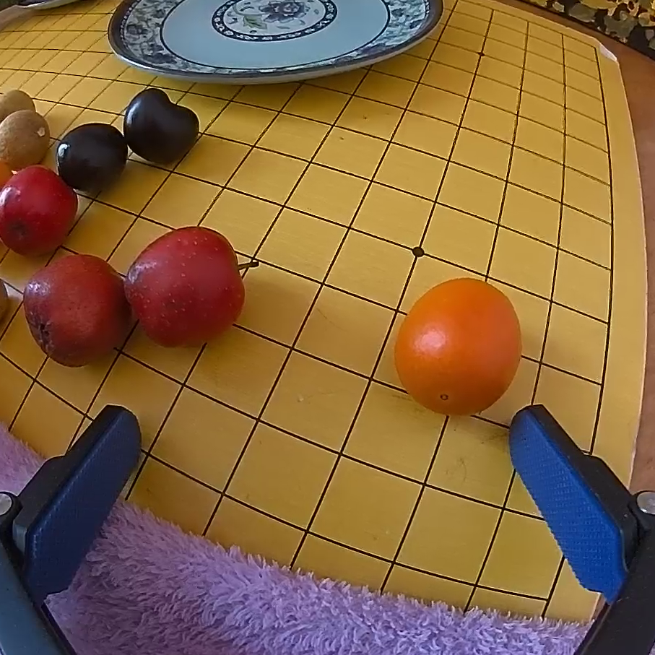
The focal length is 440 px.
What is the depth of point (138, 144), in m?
0.147
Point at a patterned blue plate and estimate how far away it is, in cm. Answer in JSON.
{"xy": [262, 13], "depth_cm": 20.9}
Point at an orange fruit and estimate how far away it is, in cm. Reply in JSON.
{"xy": [459, 339], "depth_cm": 9.6}
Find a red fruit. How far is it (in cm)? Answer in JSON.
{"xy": [182, 287], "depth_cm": 10.5}
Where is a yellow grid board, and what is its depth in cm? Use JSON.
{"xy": [479, 153], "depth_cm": 16.3}
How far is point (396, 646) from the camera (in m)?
0.070
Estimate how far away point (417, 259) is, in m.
0.139
